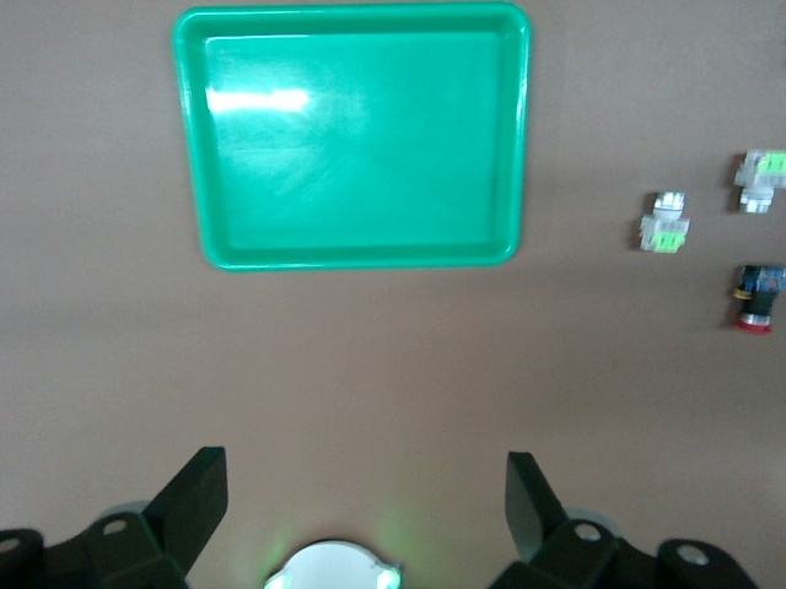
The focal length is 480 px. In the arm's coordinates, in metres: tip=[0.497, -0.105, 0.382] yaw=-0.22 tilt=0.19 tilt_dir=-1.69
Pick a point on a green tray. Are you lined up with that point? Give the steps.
Green tray: at (356, 131)
Where the gripper would land: (379, 264)
Gap right in the picture ≈ -0.019 m
Gap up in the picture ≈ 0.137 m
Picture right, in the arm's axes = (cos(yaw), sin(yaw)) = (cos(-0.22), sin(-0.22)) = (0.976, -0.218)
Picture up, in the arm's axes = (-sin(yaw), cos(yaw)) = (0.218, 0.976)
Move = gap right · picture right + gap up · picture up = -0.019 · (0.976, -0.218) + 0.137 · (0.218, 0.976) = (0.011, 0.138) m
Goal = tip + move = (0.497, -0.105) + (0.011, 0.138) = (0.508, 0.033) m
Length of the move = √(0.011² + 0.138²) = 0.138 m
Lined up (within 0.02 m)? 0.138 ≥ 0.02, so no
